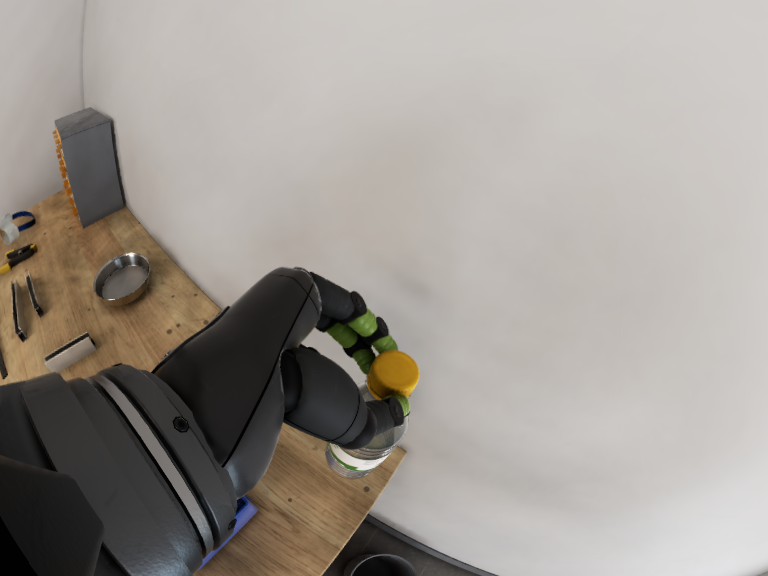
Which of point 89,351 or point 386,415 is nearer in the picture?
point 386,415

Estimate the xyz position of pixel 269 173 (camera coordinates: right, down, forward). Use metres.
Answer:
(-0.125, -0.125, 0.295)

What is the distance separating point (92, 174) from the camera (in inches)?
20.81

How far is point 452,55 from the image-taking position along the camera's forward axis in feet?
0.506

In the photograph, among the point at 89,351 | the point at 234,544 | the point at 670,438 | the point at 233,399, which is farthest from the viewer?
the point at 89,351

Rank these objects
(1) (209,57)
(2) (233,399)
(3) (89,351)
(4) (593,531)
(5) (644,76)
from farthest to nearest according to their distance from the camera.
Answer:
1. (3) (89,351)
2. (4) (593,531)
3. (1) (209,57)
4. (5) (644,76)
5. (2) (233,399)

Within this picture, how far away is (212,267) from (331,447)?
0.401m

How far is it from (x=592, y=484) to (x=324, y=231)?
1.551 ft

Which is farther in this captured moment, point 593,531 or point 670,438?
point 593,531

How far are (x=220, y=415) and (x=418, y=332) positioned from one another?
25.0 centimetres

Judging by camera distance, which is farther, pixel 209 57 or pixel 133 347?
pixel 133 347

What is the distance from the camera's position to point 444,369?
1.011ft

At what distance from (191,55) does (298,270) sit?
39.7cm

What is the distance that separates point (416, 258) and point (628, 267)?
0.172 m

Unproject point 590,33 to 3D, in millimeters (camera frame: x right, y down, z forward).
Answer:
(122, -151, 102)

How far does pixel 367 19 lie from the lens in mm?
162

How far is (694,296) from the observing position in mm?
136

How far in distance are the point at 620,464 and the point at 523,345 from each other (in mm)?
230

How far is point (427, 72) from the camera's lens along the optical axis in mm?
169

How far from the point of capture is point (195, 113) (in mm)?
311

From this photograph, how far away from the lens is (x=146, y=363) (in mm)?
418

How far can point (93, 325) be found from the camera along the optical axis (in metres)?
0.417

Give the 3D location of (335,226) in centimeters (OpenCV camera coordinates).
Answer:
(-4.7, -6.0, 28.5)
